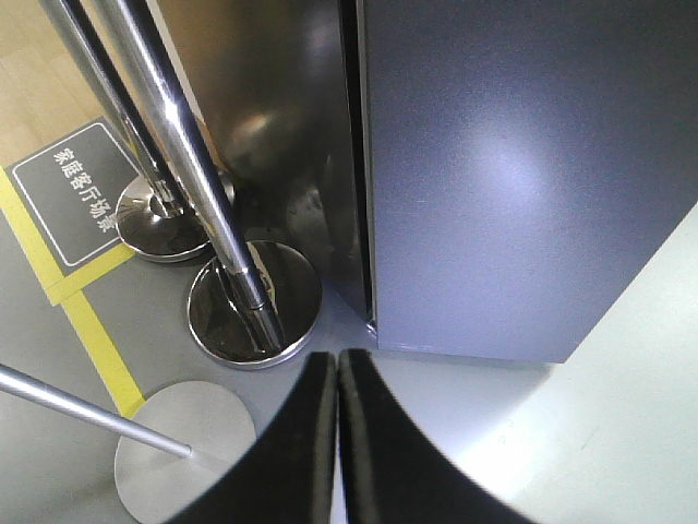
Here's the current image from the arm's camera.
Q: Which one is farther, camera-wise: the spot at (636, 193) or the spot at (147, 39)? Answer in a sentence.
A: Looking at the spot at (636, 193) and the spot at (147, 39), the one further back is the spot at (147, 39).
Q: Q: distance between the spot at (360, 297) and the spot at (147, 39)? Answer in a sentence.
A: A string stretched from the spot at (360, 297) to the spot at (147, 39) would measure 59.8 cm.
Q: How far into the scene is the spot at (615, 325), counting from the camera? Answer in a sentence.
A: The z-distance from the camera to the spot at (615, 325) is 113.1 cm.
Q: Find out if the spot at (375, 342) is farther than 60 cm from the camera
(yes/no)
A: yes
